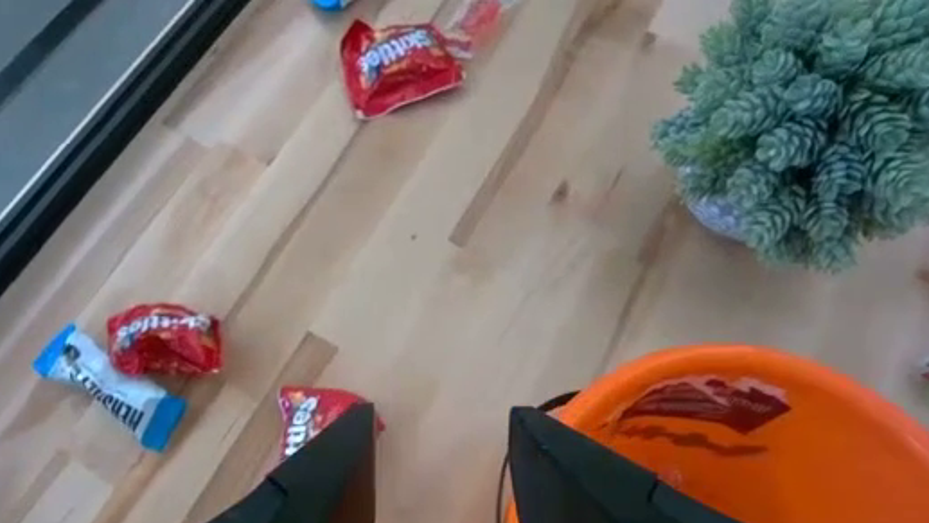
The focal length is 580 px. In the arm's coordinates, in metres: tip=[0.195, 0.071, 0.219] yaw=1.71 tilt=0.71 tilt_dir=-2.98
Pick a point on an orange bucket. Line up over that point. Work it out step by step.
Orange bucket: at (764, 434)
Where the gripper would land: (420, 507)
Error right in the picture: about 0.144 m
Error up in the picture: about 0.023 m
Picture right, in the arm's axes = (cos(yaw), sin(yaw)) = (cos(1.71), sin(1.71)) = (-0.139, 0.990)
Picture up, in the arm's axes = (-sin(yaw), cos(yaw)) = (-0.990, -0.139)
Move = error right * picture right + error up * picture up = 0.144 * (-0.139, 0.990) + 0.023 * (-0.990, -0.139) = (-0.043, 0.139) m
New position = tip + move = (0.195, 0.071) + (-0.043, 0.139) = (0.152, 0.210) m
Distance to move = sqrt((-0.043)^2 + 0.139^2) = 0.145 m
Lined up to begin with (within 0.02 m)? 0.145 >= 0.02, so no
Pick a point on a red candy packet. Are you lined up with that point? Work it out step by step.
Red candy packet: at (311, 405)
Where the gripper would land: (420, 507)
Error right in the picture: about -0.059 m
Error up in the picture: about 0.053 m
Picture right, in the arm's axes = (cos(yaw), sin(yaw)) = (cos(1.71), sin(1.71)) = (-0.139, 0.990)
Picture up, in the arm's axes = (-sin(yaw), cos(yaw)) = (-0.990, -0.139)
Move = error right * picture right + error up * picture up = -0.059 * (-0.139, 0.990) + 0.053 * (-0.990, -0.139) = (-0.044, -0.066) m
New position = tip + move = (0.195, 0.071) + (-0.044, -0.066) = (0.151, 0.005) m
Distance to move = sqrt((-0.044)^2 + (-0.066)^2) = 0.079 m
Lined up (within 0.02 m)? 0.079 >= 0.02, so no
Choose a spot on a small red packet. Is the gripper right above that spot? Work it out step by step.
Small red packet: at (164, 340)
Where the gripper would land: (420, 507)
Error right in the picture: about -0.143 m
Error up in the picture: about 0.088 m
Picture right, in the arm's axes = (cos(yaw), sin(yaw)) = (cos(1.71), sin(1.71)) = (-0.139, 0.990)
Picture up, in the arm's axes = (-sin(yaw), cos(yaw)) = (-0.990, -0.139)
Move = error right * picture right + error up * picture up = -0.143 * (-0.139, 0.990) + 0.088 * (-0.990, -0.139) = (-0.067, -0.154) m
New position = tip + move = (0.195, 0.071) + (-0.067, -0.154) = (0.128, -0.083) m
Distance to move = sqrt((-0.067)^2 + (-0.154)^2) = 0.168 m
Lined up (within 0.02 m)? 0.168 >= 0.02, so no
